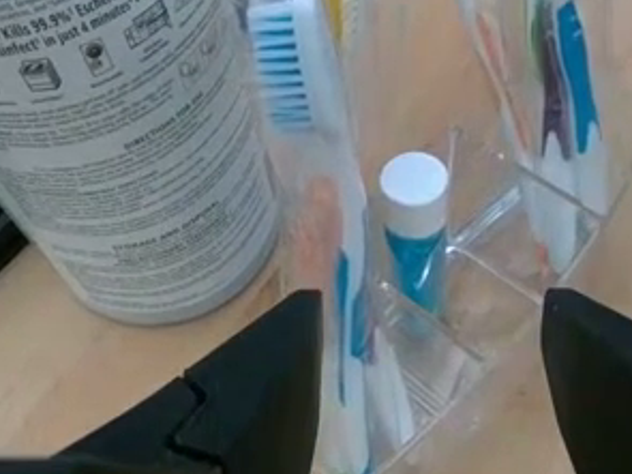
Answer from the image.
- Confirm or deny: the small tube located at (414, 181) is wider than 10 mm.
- Yes.
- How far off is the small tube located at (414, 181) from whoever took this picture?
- 22.4 cm.
